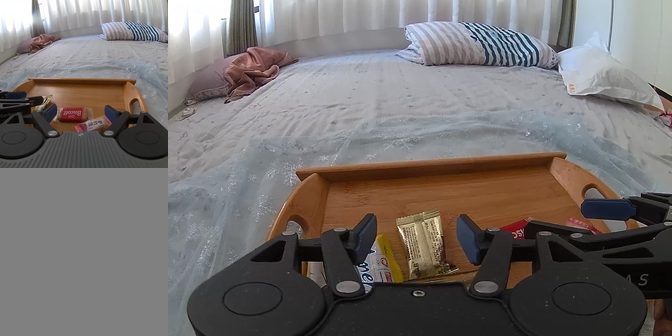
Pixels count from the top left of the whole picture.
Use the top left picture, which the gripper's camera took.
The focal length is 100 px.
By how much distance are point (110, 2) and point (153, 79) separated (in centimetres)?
140.5

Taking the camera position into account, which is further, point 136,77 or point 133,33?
point 133,33

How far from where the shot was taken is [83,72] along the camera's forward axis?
1.182ft

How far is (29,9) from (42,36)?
63.5 centimetres

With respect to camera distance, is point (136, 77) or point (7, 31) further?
point (7, 31)

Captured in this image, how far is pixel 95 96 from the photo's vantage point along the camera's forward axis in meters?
0.24

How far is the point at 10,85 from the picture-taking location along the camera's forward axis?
1.078ft

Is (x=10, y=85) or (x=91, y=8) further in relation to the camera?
(x=91, y=8)

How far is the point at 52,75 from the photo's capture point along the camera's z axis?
0.37 m

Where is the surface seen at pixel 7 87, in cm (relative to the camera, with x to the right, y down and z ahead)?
(-32.9, 1.7, 32.0)

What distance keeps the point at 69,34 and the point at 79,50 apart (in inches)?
40.17

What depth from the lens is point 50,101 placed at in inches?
9.64

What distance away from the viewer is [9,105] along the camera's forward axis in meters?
0.10

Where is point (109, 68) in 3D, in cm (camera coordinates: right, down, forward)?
(9.7, -6.1, 36.2)

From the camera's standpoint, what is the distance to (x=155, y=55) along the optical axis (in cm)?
48.0

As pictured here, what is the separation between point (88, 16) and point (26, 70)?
130.4 cm

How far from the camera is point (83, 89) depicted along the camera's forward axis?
0.27m
